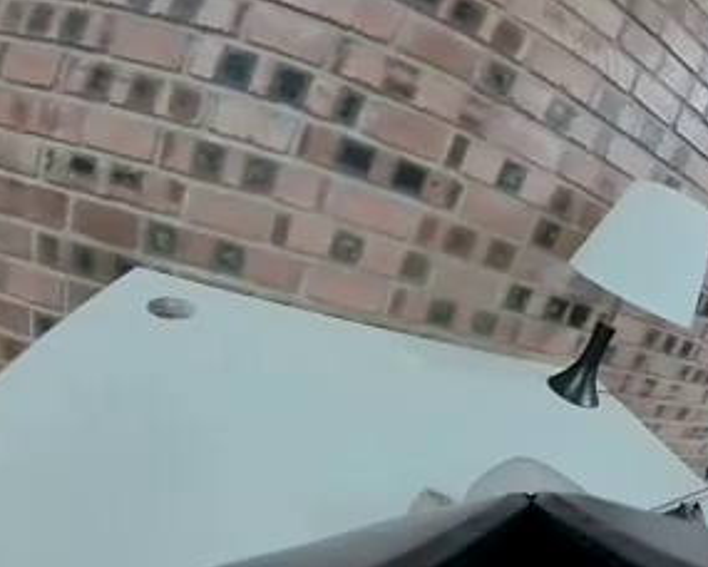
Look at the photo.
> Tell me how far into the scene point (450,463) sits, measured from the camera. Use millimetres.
Point (450,463) sits about 340mm away.
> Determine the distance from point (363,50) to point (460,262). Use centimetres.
Just about 32.7cm.
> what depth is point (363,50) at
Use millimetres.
It's roughly 468mm from the lens.
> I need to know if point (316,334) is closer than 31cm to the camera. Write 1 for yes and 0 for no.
0
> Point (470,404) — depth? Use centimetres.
It's roughly 45.0cm from the lens.
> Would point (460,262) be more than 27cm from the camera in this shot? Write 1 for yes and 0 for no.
1
